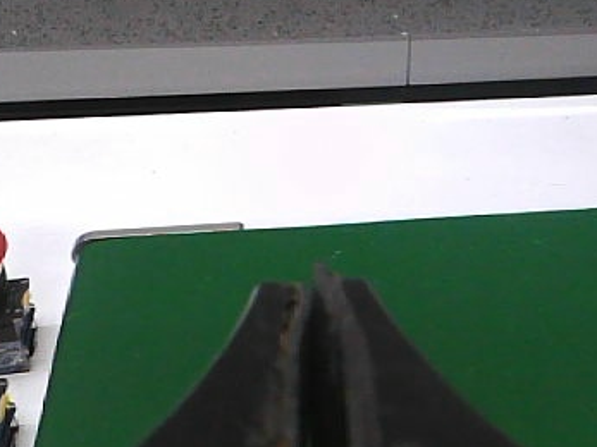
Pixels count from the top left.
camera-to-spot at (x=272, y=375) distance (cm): 9.0
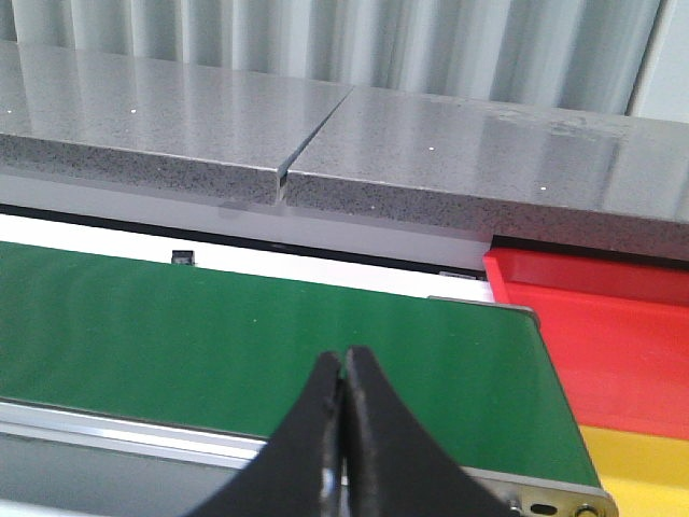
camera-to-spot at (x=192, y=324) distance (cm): 32.5
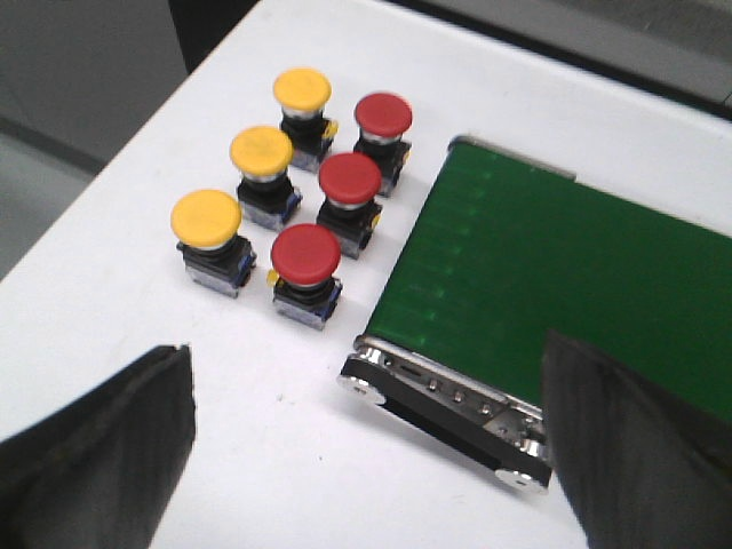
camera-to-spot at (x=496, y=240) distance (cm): 32.8
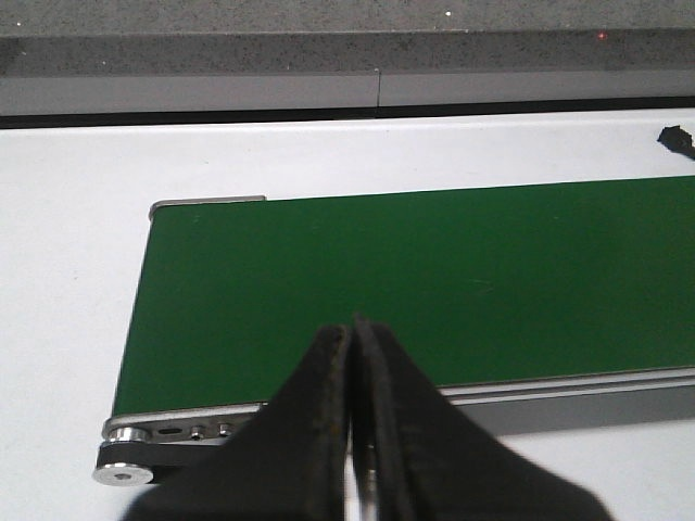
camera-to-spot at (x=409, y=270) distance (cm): 33.6
